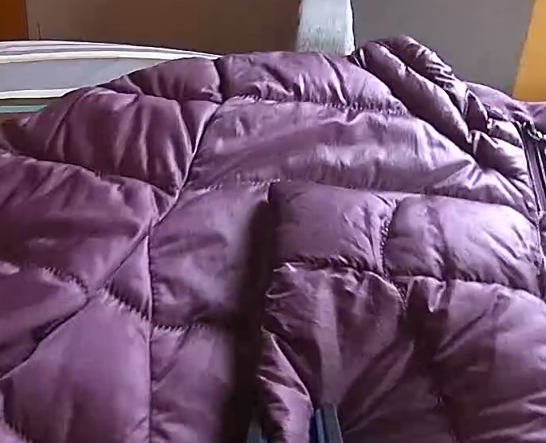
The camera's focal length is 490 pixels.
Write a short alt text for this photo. A shiny purple quilted puffer jacket is spread out in front of a gripper.
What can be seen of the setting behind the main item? It looks like an indoor spot, with pale striped fabric at the upper left and brown, grey and orange areas in the background.
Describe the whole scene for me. A puffy purple garment with stitched seams fills most of the view, with its sleeve folded over the front and a dark zip at the right edge. Tips of the gripper show at the bottom. Behind it are some striped fabric, a pale textured strip and plain brown, grey and orange areas.
What distance is the purple quilted puffer jacket seen at (446, 289) from the camera at? roughly 143 millimeters
depth of the point at (32, 184) roughly 168 millimeters
I want to know how far the point at (395, 226) is from the camera. roughly 161 millimeters
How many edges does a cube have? Twelve edges
Give me the range from the camera to the point at (148, 386). roughly 117 millimeters
